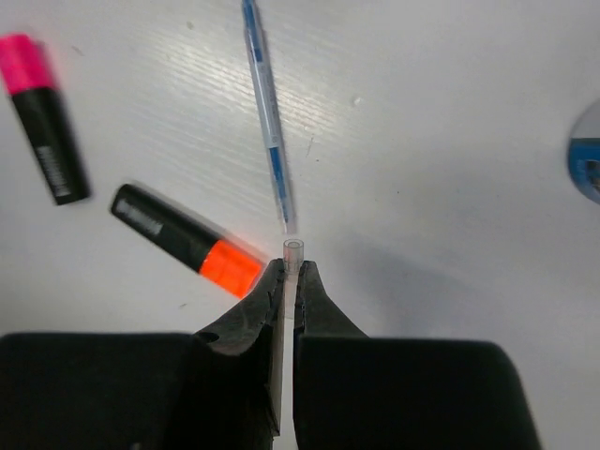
The estimated depth of the surface at (383, 208) from the camera is 222mm.
Going straight from the surface at (489, 110) to the surface at (267, 153) covers 129mm.
The Euclidean distance from the surface at (178, 72) to the surface at (243, 64) measures 41mm.
The surface at (267, 153) appears at a camera distance of 224mm.
From the camera's viewpoint, the farther of the surface at (489, 110) and the surface at (376, 326) is the surface at (376, 326).
The camera sees the surface at (256, 60) at a depth of 212mm.
Relative to the camera, the surface at (178, 72) sits at a depth of 224mm.
